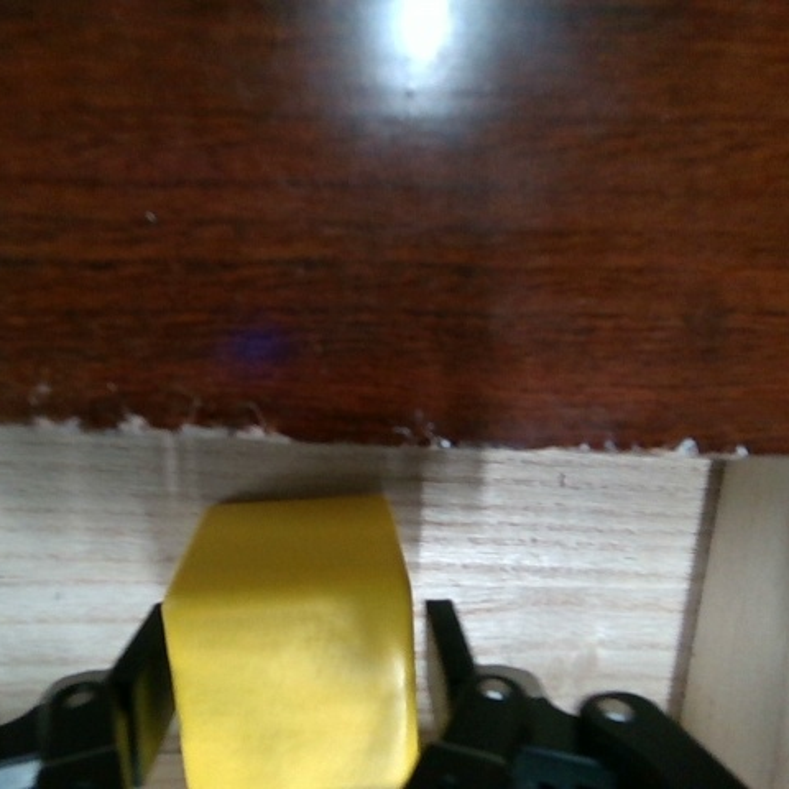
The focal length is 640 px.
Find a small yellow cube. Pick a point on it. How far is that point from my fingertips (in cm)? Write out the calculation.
Where the fingertips would meet: at (304, 628), depth ≈ 16.4 cm
Small yellow cube: at (295, 632), depth ≈ 12.1 cm
Forward = object depth − fingertip depth = 12.1 − 16.4 = -4.3 cm
Right of the fingertips ≈ 0.1 cm
Down from the fingertips ≈ -1.5 cm
Total distance = √(forward² + right² + down²) = √((-4.3)² + 0.1² + (-1.5)²) = 4.6 cm
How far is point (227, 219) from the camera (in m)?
0.082
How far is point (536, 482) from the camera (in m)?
0.175
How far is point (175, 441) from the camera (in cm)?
16.9
